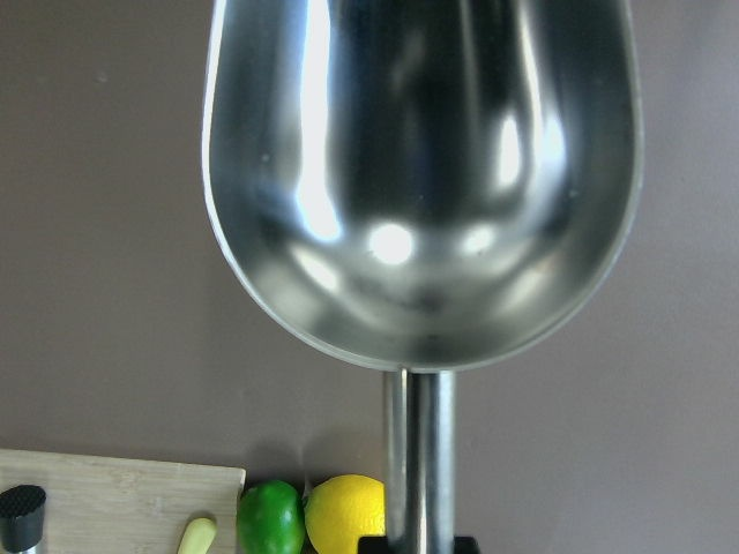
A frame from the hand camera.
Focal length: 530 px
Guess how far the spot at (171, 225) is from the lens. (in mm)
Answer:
351
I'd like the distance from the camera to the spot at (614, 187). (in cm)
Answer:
14.1
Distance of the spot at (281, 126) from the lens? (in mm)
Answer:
131
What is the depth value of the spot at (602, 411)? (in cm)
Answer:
44.0
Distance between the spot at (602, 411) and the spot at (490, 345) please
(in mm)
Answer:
363
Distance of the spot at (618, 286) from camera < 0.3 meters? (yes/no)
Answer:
no
